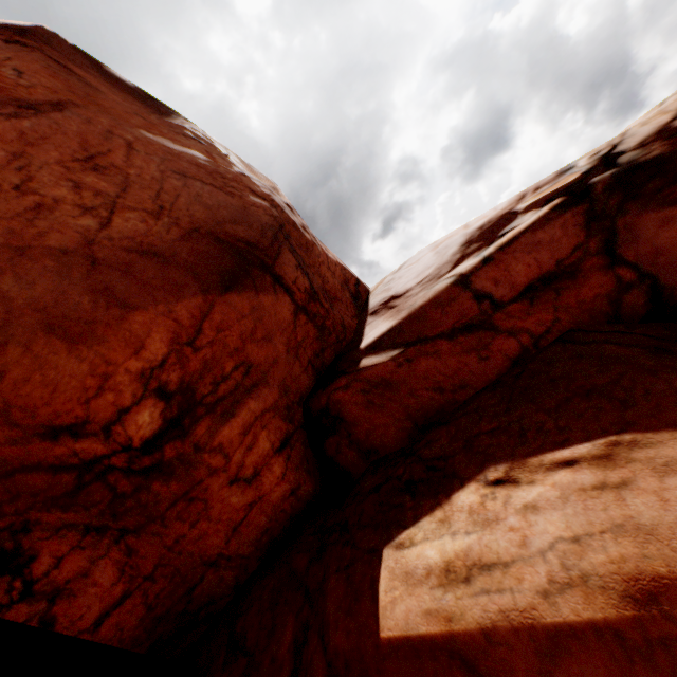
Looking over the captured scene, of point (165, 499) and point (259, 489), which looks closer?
point (165, 499)

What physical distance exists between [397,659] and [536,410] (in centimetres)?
361

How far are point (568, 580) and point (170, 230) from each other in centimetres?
701

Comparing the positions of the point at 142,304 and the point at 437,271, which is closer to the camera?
the point at 142,304

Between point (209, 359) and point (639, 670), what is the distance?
18.3ft

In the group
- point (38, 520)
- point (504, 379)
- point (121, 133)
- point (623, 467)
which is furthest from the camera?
point (121, 133)

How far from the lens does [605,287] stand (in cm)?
618

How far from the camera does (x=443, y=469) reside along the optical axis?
508 cm

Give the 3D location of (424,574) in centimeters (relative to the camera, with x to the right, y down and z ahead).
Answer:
(99, 271, 389)

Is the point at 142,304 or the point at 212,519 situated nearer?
the point at 142,304

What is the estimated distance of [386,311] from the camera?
8594 mm

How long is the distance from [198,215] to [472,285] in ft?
18.3

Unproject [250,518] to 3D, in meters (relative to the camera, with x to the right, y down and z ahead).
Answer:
(-1.53, 3.12, 5.86)

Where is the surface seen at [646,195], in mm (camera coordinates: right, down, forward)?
(5686, -2643, 6242)

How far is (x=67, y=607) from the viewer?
4711 mm

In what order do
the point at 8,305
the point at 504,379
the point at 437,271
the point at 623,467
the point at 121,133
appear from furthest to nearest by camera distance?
the point at 437,271
the point at 121,133
the point at 504,379
the point at 8,305
the point at 623,467

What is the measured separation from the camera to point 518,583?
3.42m

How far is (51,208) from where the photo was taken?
196 inches

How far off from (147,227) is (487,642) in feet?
22.7

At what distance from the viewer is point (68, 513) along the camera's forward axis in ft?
15.4

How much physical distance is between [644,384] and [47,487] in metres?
8.16

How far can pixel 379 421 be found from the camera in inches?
246

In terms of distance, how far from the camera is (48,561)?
4.60 meters
